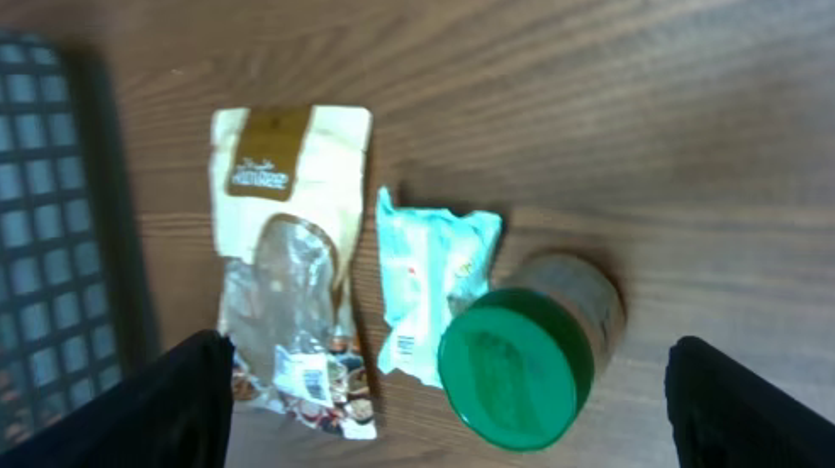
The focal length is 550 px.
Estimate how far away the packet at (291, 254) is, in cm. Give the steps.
Physical span ≈ 21.7 cm
Endpoints: (289, 111), (294, 416)
Span in pixels = √((294 − 289)² + (416 − 111)²) = 305 px
Depth = focal length × physical span ÷ span in pixels = 550 × 21.7 ÷ 305 = 39.1 cm
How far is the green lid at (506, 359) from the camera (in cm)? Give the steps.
Physical span ≈ 6.2 cm
Endpoints: (456, 319), (576, 416)
Span in pixels = √((576 − 456)² + (416 − 319)²) = 154 px
Depth = focal length × physical span ÷ span in pixels = 550 × 6.2 ÷ 154 = 22.1 cm
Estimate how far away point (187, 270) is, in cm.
47.5
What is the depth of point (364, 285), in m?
0.38
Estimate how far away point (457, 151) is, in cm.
32.8
